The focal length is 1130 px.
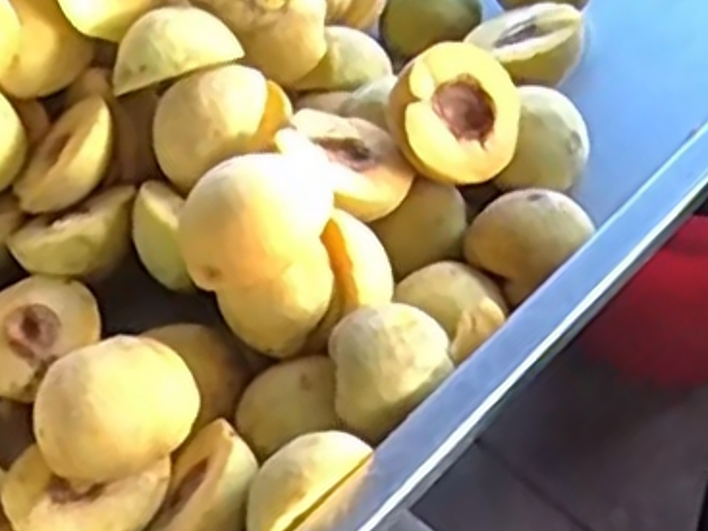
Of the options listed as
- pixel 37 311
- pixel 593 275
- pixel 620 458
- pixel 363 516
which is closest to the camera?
pixel 363 516

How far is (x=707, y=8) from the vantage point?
0.698m

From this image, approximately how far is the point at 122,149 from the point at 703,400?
592 millimetres

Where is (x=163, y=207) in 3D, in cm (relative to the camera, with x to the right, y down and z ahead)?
(-9.2, -2.8, 55.1)

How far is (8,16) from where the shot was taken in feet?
1.816

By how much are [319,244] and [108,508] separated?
5.67 inches

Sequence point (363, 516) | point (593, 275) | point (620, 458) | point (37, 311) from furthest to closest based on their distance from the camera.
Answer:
point (620, 458) → point (37, 311) → point (593, 275) → point (363, 516)

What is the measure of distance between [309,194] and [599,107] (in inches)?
9.20

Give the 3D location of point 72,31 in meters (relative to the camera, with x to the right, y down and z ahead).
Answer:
(-0.145, -0.121, 0.590)

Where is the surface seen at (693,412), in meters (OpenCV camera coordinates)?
(0.297, 0.128, 0.974)

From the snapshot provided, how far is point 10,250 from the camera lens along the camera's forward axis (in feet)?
1.925

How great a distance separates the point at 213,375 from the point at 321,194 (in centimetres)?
9.6

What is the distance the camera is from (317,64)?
62.4 centimetres

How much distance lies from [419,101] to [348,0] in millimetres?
150

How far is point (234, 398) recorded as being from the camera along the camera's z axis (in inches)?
20.37

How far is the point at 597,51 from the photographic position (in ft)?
2.277

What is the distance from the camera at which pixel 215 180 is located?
500 millimetres

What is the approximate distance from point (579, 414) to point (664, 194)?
46.7cm

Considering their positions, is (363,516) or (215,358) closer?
(363,516)

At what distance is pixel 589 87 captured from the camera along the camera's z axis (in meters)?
0.680

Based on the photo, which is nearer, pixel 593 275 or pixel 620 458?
pixel 593 275

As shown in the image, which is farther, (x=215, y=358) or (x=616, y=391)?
(x=616, y=391)

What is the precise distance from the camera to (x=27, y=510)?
18.84 inches
